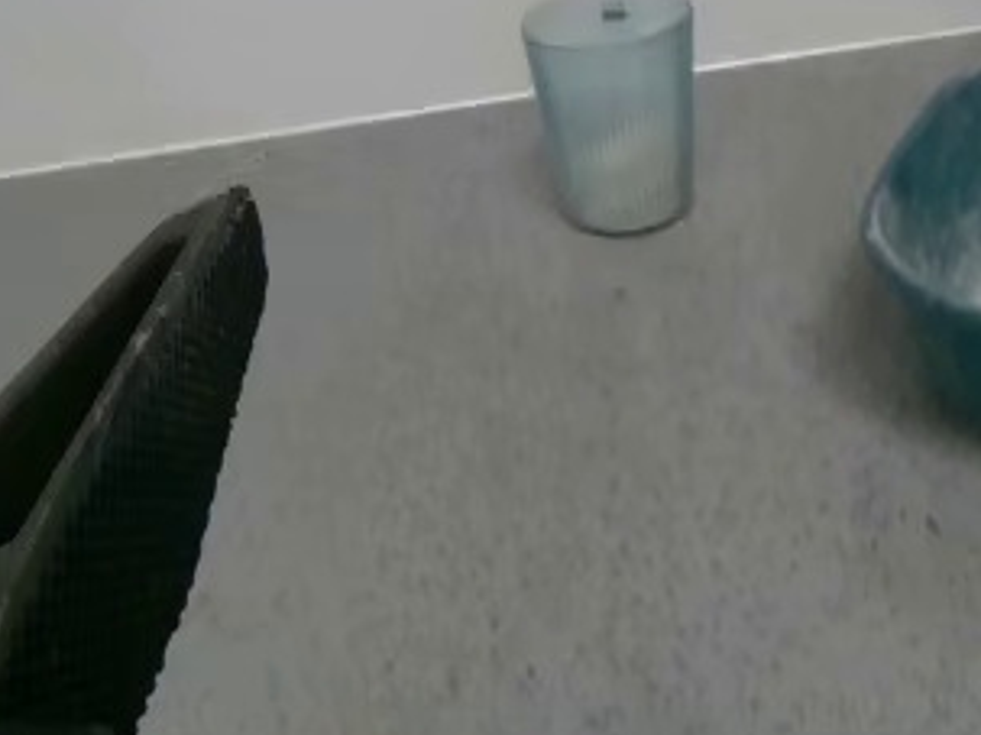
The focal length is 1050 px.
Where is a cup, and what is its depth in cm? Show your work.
Location: (613, 105)
Endpoints: (542, 112), (694, 104)
Apparent size = √((694 - 542)² + (112 - 104)²) = 152 px
Physical size ≈ 7.5 cm
Depth = focal length × physical size / apparent size = 1050 × 7.5 / 152 = 51.8 cm
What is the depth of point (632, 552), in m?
0.38
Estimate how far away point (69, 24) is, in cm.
66.4
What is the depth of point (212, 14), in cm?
66.4
